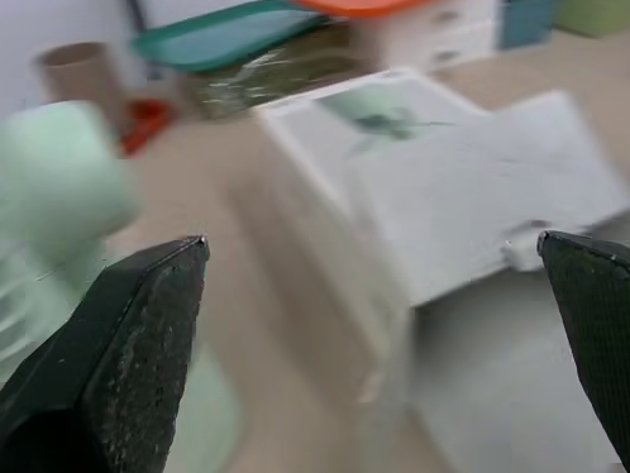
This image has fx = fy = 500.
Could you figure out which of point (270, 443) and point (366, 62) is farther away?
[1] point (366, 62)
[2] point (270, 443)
[1] point (366, 62)
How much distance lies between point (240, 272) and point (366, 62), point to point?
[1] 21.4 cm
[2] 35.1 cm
[2] 35.1 cm
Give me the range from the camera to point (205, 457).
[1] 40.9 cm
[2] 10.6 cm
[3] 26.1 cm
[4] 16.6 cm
[3] 26.1 cm
